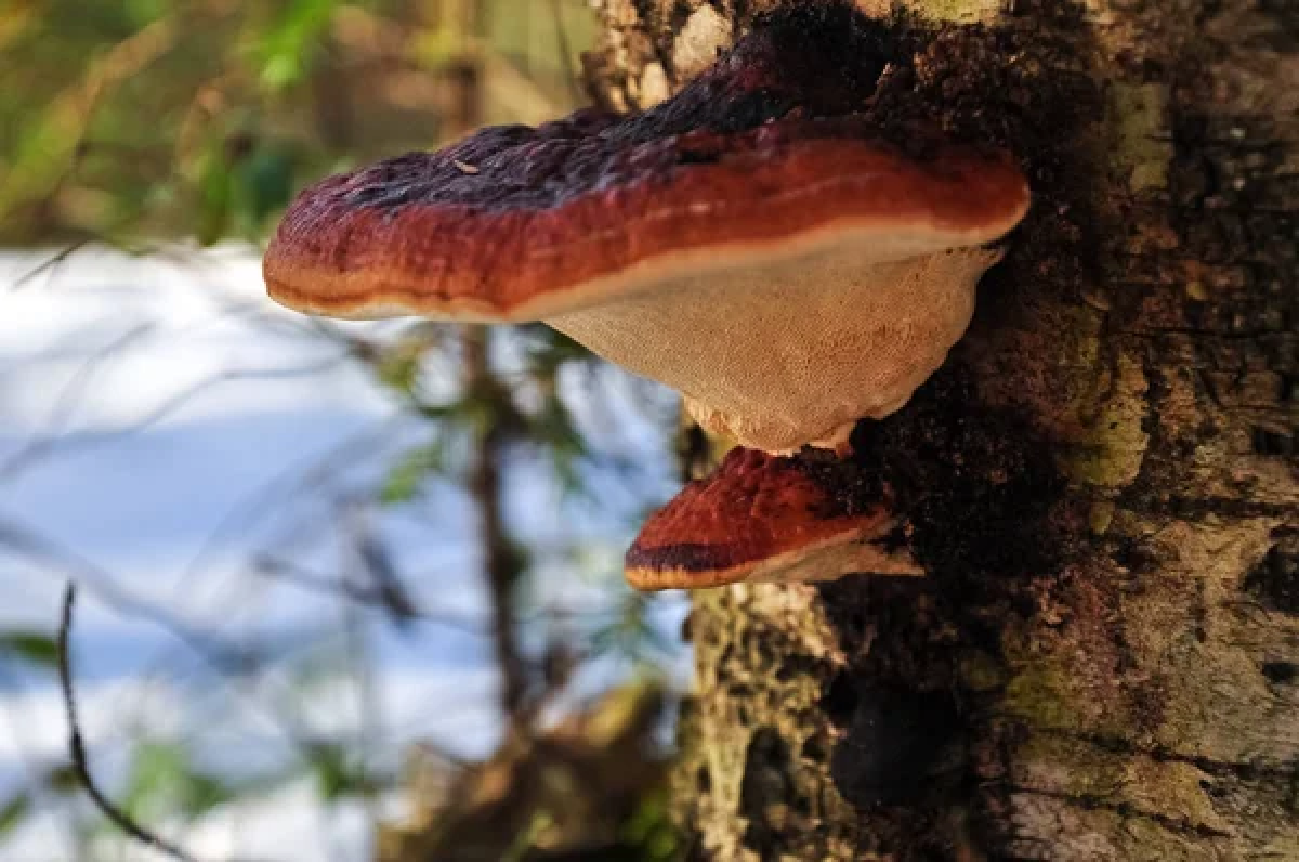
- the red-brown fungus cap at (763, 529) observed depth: 0.407 metres.
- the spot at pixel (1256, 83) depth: 0.380 metres.
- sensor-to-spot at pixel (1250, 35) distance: 0.379 metres.
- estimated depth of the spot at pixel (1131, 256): 0.395 metres.
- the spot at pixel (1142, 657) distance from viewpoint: 0.410 metres.
